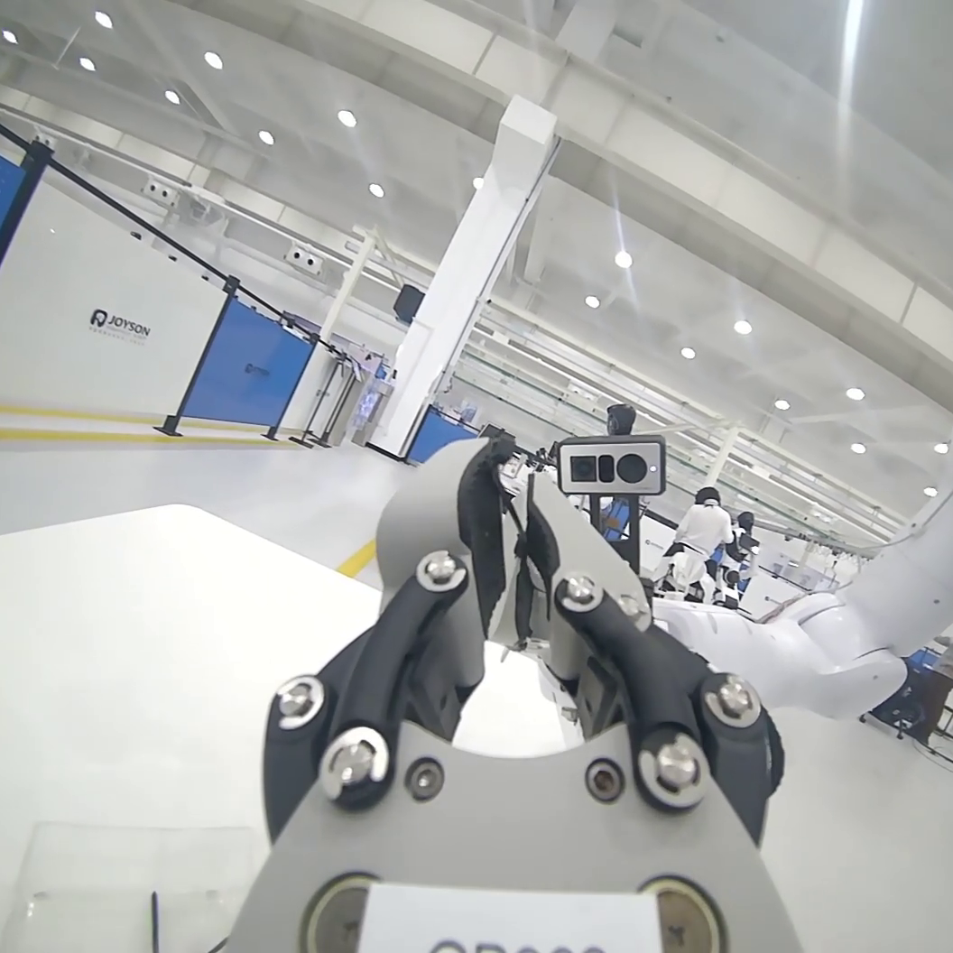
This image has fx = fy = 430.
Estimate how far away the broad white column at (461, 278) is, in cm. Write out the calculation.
Real size ≈ 51.8 cm
Edge pixels: (438, 268), (487, 290)
Size in the image = √((487 - 438)² + (290 - 268)²) = 54 px
Distance from the camera = focal length · real size / size in the image = 430 · 51.8 / 54 = 412.5 cm
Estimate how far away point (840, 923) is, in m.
1.282
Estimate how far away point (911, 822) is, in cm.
211.3
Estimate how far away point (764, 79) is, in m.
2.700
